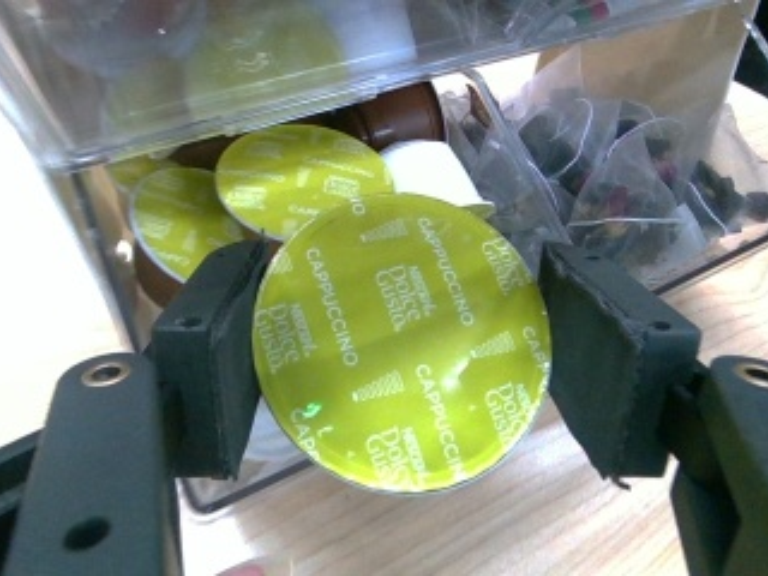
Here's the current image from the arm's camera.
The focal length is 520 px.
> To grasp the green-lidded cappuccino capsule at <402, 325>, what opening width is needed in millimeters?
48
